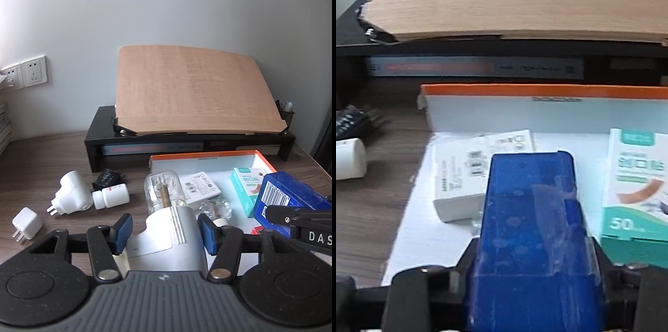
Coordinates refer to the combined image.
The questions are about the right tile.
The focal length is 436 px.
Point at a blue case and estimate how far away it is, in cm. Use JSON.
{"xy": [531, 243], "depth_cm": 11.0}
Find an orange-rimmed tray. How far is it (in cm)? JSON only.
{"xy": [588, 113], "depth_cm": 35.1}
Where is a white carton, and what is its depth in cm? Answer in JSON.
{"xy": [464, 185], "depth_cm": 29.5}
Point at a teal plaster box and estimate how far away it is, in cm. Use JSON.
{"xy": [656, 197], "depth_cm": 27.0}
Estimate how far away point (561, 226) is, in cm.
11.6
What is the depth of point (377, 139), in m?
0.380
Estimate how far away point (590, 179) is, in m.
0.327
